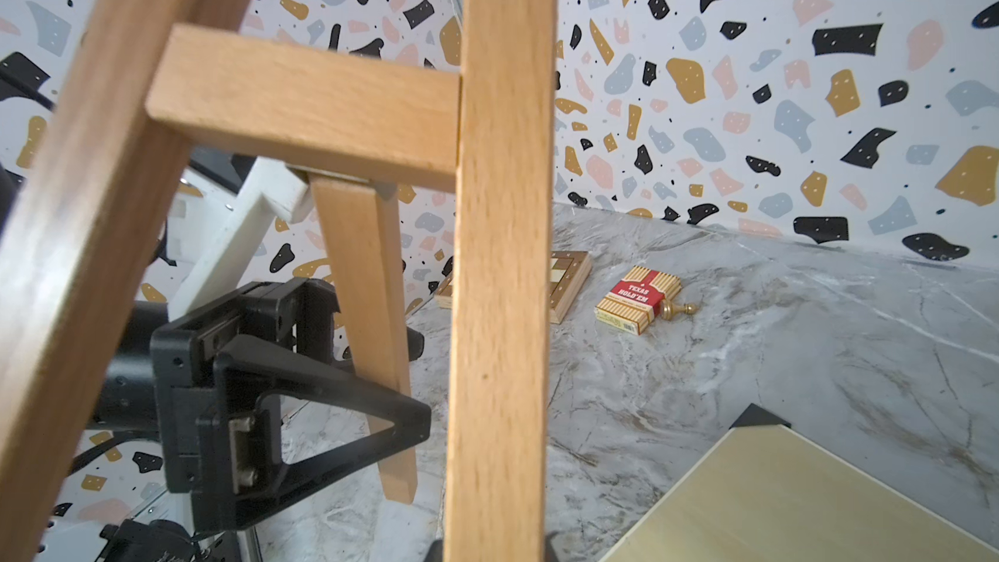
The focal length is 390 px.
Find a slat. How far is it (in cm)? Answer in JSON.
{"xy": [363, 116], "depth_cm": 7.9}
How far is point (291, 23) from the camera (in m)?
0.56
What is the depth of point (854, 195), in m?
0.45
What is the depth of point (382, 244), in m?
0.12
